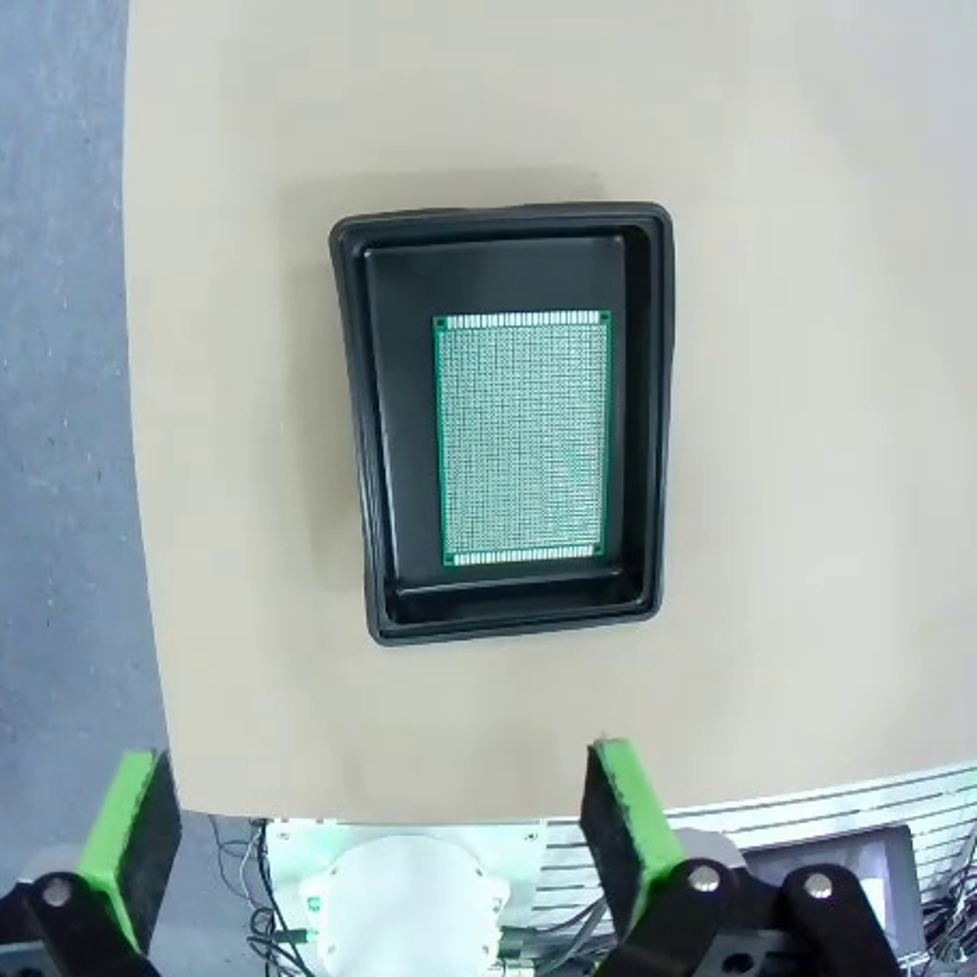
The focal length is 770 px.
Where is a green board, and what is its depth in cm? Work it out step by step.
Location: (523, 380)
Edges: (438, 441), (609, 434)
Size in pixels = √((609 − 438)² + (441 − 434)²) = 171 px
Physical size ≈ 8.1 cm
Depth = focal length × physical size ÷ size in pixels = 770 × 8.1 ÷ 171 = 36.5 cm
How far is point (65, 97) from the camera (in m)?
1.037
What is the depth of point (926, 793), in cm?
63.9
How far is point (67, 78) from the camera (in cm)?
102.5
